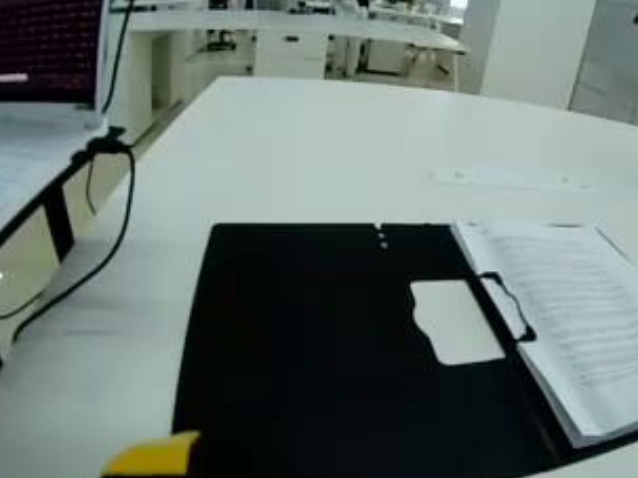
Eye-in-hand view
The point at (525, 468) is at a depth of 24.1 cm.
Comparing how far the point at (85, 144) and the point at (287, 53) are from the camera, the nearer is the point at (85, 144).
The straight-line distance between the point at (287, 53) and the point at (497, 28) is 139.3 cm.
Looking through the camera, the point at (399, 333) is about 35.7 cm away.
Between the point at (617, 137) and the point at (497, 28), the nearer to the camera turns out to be the point at (617, 137).
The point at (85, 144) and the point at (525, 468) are 41.6 cm apart.
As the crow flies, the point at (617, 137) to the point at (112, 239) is 116.1 cm.
